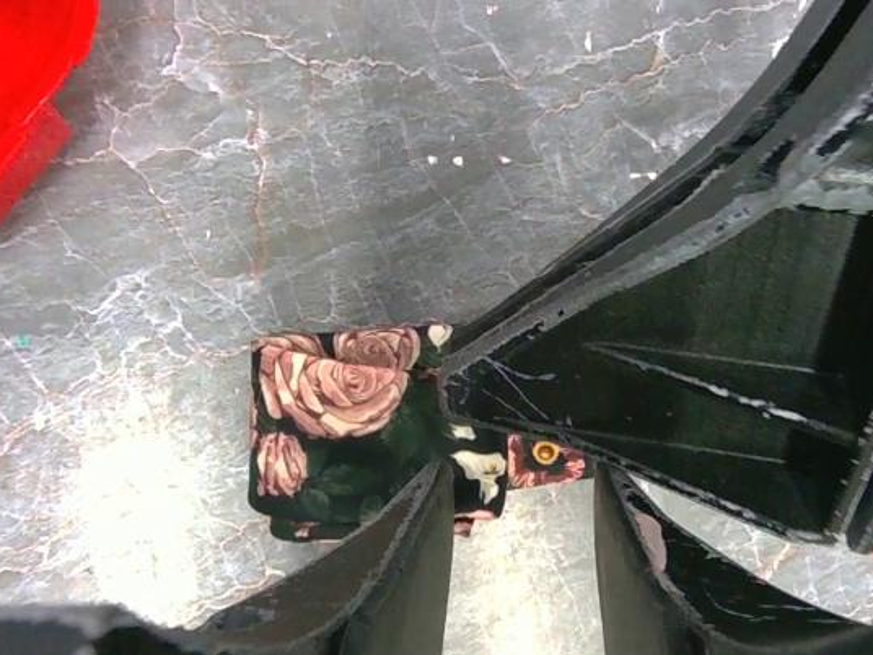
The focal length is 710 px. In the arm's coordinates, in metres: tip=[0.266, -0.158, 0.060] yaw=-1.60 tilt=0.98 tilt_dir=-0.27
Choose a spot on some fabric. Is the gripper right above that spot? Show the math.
Fabric: pixel (354, 430)
Going straight down, the gripper lands at: (464, 469)
Offset right in the picture ≈ -0.030 m
Offset up in the picture ≈ 0.011 m
Picture right, in the arm's axes = (cos(yaw), sin(yaw)) = (cos(-1.60), sin(-1.60)) = (-0.029, -1.000)
Picture up, in the arm's axes = (-sin(yaw), cos(yaw)) = (1.000, -0.029)
Move = offset right × picture right + offset up × picture up = -0.030 × (-0.029, -1.000) + 0.011 × (1.000, -0.029) = (0.012, 0.030) m
New position = tip + move = (0.266, -0.158) + (0.012, 0.030) = (0.278, -0.128) m
Length of the move = √(0.012² + 0.030²) = 0.032 m
Lined up (within 0.02 m)? 0.032 ≥ 0.02, so no
